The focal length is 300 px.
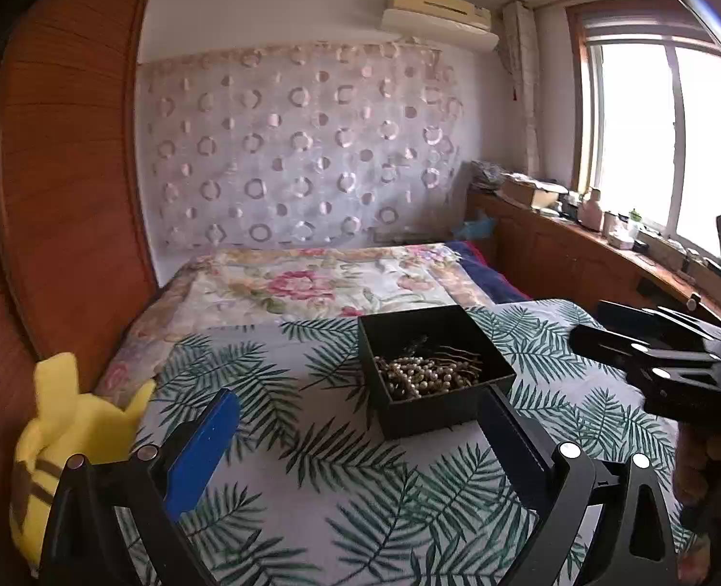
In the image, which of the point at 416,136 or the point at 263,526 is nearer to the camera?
the point at 263,526

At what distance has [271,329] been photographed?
1.288 feet

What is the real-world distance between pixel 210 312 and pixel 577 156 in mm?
2232

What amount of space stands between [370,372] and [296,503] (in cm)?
14.2

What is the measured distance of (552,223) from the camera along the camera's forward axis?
1.359 metres

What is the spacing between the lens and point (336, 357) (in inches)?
13.61

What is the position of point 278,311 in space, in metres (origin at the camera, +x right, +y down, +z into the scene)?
(-0.270, 0.059, 0.949)

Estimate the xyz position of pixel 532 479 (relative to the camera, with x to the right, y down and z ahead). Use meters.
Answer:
(0.049, 0.052, 0.061)

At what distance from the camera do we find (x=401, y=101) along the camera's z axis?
1.747 metres

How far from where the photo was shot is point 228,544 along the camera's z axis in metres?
0.145

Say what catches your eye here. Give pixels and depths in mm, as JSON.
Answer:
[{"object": "square black box", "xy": [434, 364], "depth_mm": 299}, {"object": "palm-print bedspread", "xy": [359, 499], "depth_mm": 192}]

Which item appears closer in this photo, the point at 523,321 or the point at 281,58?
the point at 523,321

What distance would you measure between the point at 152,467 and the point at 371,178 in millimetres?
2121

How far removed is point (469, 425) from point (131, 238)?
1241 millimetres

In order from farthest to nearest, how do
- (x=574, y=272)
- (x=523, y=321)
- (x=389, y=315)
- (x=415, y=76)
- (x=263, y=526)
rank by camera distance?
(x=415, y=76), (x=574, y=272), (x=523, y=321), (x=389, y=315), (x=263, y=526)

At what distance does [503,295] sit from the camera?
1.076m

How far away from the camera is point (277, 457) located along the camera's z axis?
0.737 feet

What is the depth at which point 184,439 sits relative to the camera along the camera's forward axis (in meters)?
0.070
